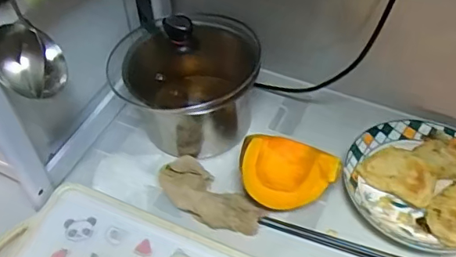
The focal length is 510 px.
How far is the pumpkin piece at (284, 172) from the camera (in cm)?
68.5
